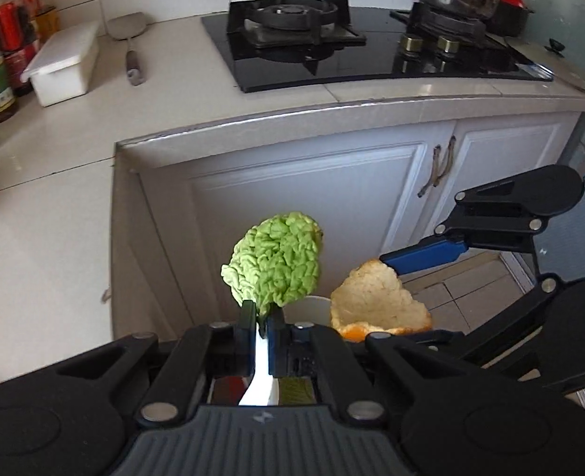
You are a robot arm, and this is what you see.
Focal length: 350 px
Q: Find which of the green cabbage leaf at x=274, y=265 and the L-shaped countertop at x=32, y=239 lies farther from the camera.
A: L-shaped countertop
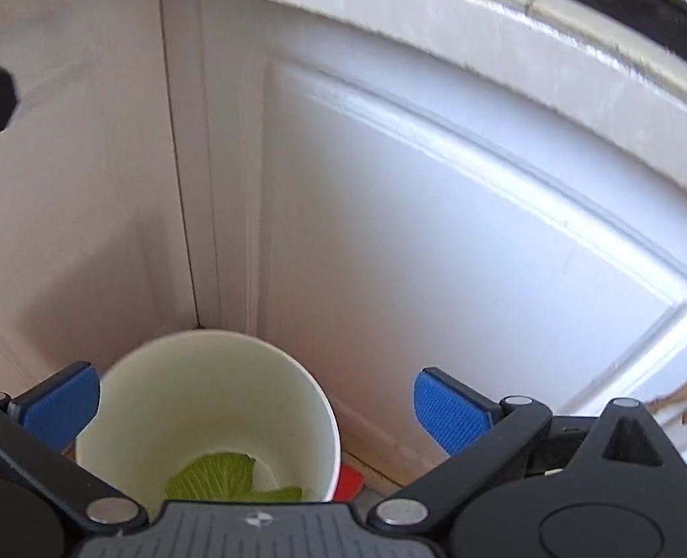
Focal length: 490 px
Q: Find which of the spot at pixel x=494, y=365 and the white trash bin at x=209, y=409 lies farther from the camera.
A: white trash bin at x=209, y=409
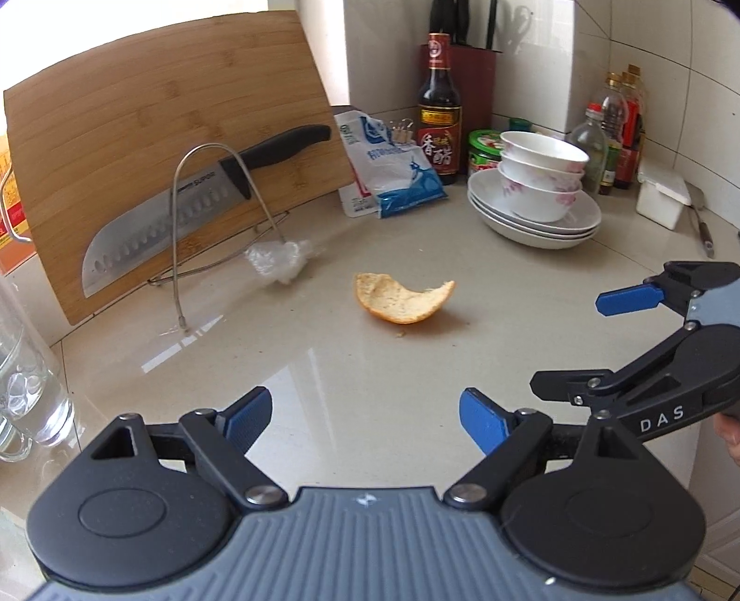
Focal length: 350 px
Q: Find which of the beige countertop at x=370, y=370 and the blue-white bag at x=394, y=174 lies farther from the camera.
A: blue-white bag
